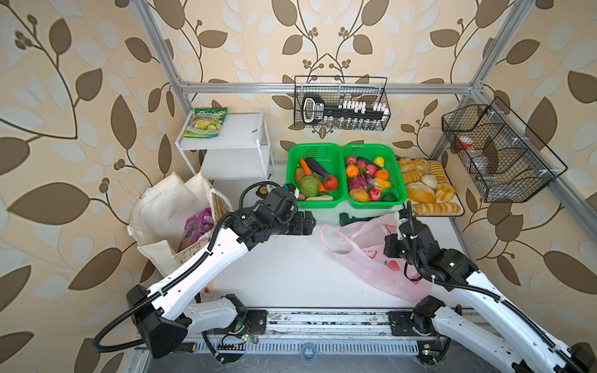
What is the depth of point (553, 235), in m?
0.639
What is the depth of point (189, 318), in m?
0.480
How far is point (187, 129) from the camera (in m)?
0.848
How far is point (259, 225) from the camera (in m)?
0.485
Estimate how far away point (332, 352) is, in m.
0.708
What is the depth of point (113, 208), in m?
0.642
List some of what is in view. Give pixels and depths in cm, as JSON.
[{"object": "magenta snack bag", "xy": [193, 228], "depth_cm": 84.1}, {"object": "yellow-green snack packet", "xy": [205, 123], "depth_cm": 85.5}, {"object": "red tomato", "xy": [330, 183], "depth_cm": 104.3}, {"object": "white two-tier shelf", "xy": [241, 149], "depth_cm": 82.5}, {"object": "red-capped bottle", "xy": [464, 142], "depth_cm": 82.2}, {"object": "white-green cucumber", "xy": [323, 198], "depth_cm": 102.3}]
